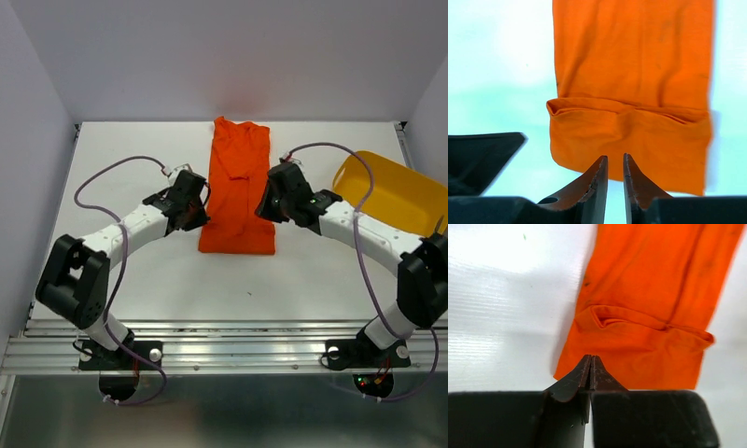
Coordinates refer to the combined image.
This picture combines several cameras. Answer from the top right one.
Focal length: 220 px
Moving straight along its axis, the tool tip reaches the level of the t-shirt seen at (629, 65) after 5.1 in.
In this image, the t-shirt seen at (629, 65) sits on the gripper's right.
